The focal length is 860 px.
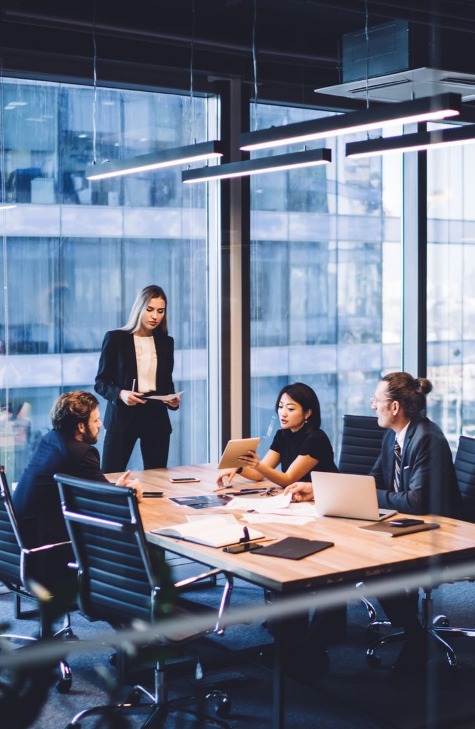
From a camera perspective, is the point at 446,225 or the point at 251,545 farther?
the point at 446,225

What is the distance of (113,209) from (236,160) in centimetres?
109

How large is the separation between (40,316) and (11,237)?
47 cm

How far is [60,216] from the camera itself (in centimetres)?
398

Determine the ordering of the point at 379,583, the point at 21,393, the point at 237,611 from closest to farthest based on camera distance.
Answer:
the point at 237,611 → the point at 379,583 → the point at 21,393

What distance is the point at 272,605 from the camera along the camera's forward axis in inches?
85.5

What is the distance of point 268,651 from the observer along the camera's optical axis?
3033mm

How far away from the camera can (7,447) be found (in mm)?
4543

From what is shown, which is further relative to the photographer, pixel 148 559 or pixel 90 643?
pixel 148 559

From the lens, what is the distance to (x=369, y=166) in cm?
602

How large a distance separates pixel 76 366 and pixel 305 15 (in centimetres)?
244

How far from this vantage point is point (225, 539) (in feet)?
9.37

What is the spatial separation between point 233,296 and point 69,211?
1504mm

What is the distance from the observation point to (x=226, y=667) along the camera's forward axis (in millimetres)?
3320

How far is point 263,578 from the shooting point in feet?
8.13

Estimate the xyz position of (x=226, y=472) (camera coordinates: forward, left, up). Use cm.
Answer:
(399, 5, -50)

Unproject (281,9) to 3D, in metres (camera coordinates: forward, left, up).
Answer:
(4.93, -0.25, 2.04)

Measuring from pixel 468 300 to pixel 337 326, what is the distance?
1.04 m

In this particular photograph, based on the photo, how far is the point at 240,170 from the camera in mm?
4344

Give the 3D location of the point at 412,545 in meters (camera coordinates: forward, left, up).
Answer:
(2.77, -0.56, -0.58)

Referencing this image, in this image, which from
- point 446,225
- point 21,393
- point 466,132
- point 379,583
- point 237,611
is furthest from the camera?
point 446,225

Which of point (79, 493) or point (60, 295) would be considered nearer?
point (79, 493)

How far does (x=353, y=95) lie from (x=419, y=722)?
392cm
